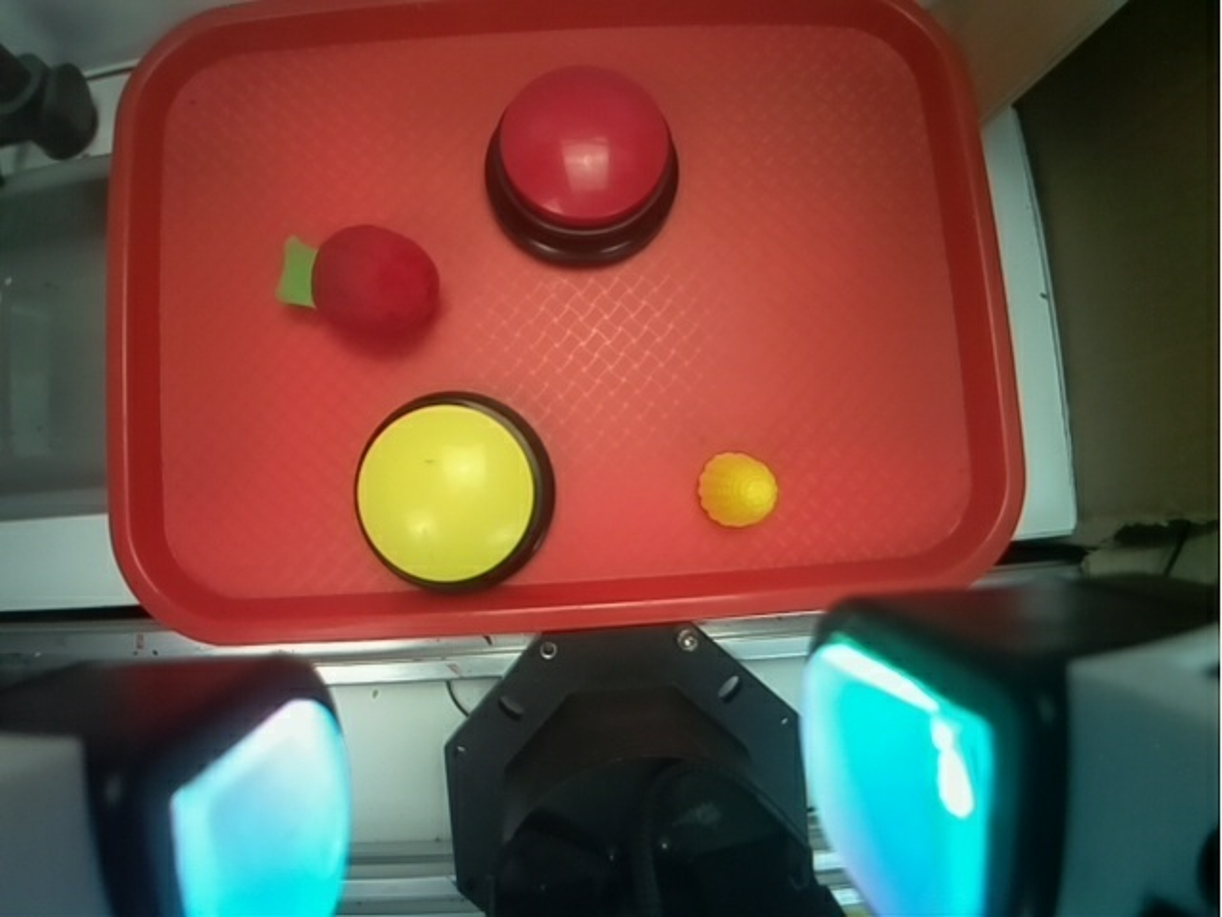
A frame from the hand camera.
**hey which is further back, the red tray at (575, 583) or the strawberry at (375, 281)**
the red tray

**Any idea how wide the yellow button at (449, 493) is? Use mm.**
70 millimeters

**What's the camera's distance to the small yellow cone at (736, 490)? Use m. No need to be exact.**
0.25 meters

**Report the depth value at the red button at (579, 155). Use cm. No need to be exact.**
25 centimeters

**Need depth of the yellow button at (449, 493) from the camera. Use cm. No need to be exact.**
24 centimeters

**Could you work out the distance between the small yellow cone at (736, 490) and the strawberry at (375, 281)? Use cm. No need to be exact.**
16 centimeters

